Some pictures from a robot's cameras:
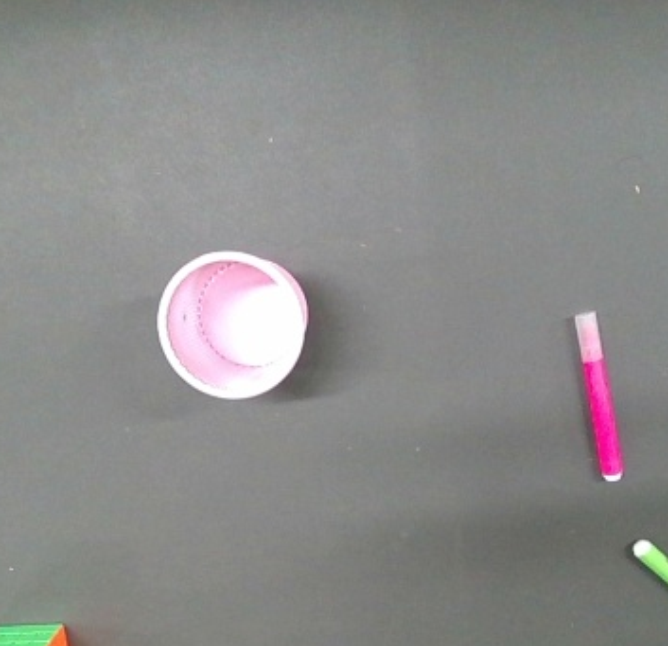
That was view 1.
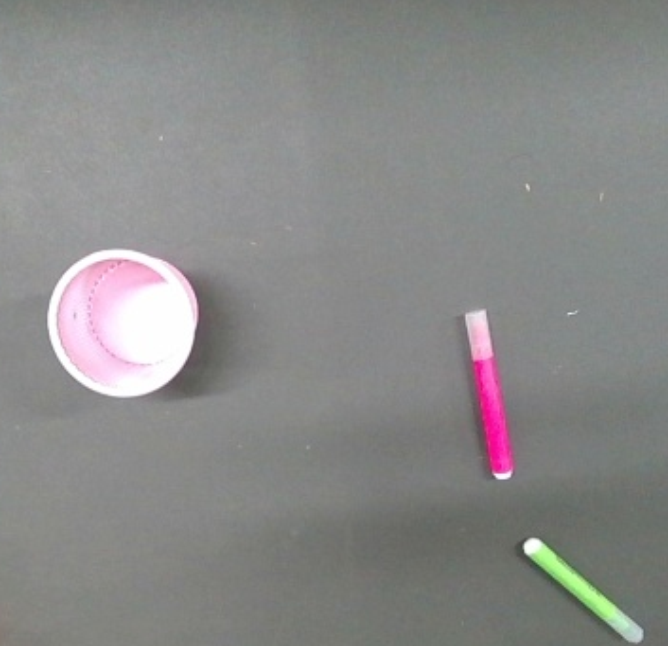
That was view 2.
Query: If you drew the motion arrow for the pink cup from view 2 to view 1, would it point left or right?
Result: right
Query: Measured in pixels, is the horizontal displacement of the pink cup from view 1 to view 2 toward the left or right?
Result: left
